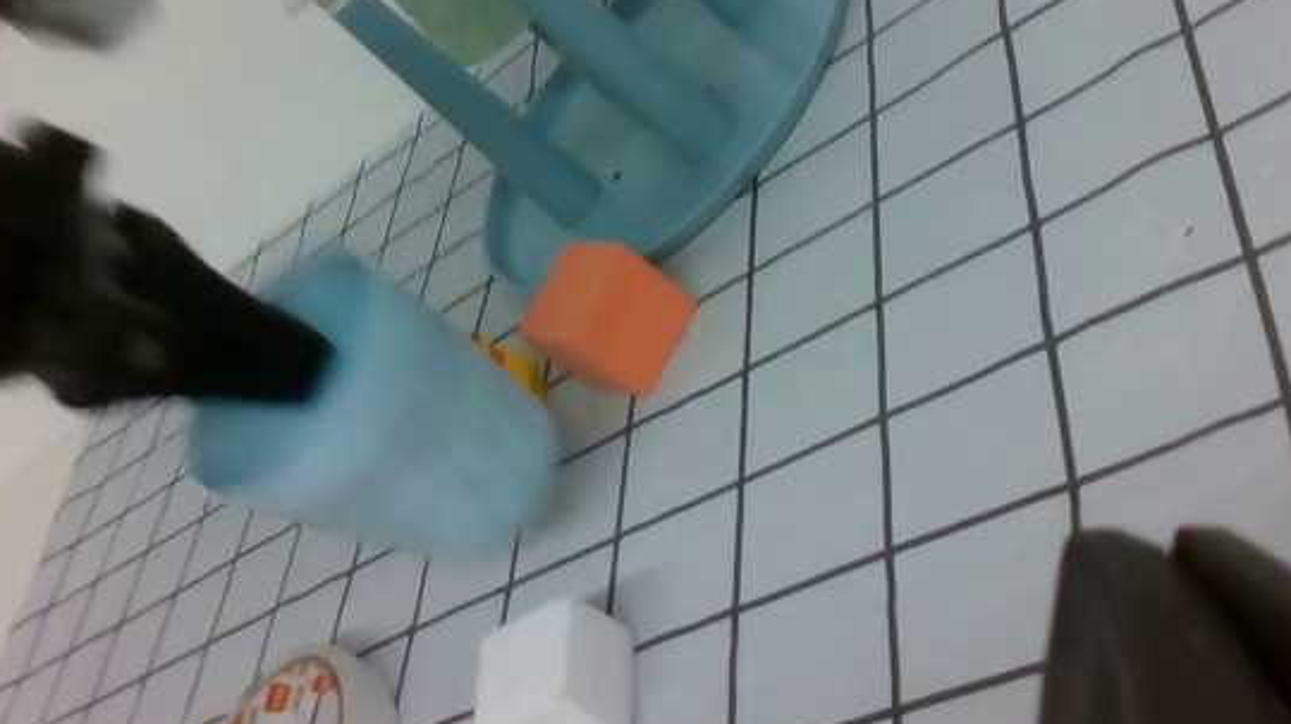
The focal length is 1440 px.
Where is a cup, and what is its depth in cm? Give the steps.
Pixel: (398, 414)
Edges: (325, 526), (451, 326)
Span in pixels = √((451 − 325)² + (526 − 326)²) = 236 px
Actual span ≈ 5.9 cm
Distance = focal length × actual span / span in pixels = 1440 × 5.9 / 236 = 36.0 cm
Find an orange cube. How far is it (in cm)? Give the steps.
Pixel: (608, 321)
Edges: (546, 280), (673, 352)
Span in pixels = √((673 − 546)² + (352 − 280)²) = 146 px
Actual span ≈ 4.4 cm
Distance = focal length × actual span / span in pixels = 1440 × 4.4 / 146 = 43.4 cm
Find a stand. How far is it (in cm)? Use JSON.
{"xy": [766, 39], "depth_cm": 48.3}
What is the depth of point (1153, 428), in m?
0.29
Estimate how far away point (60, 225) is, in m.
0.32
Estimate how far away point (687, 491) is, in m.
0.39
